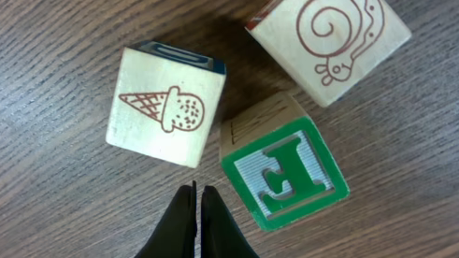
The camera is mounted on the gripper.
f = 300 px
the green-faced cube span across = 2.9 centimetres
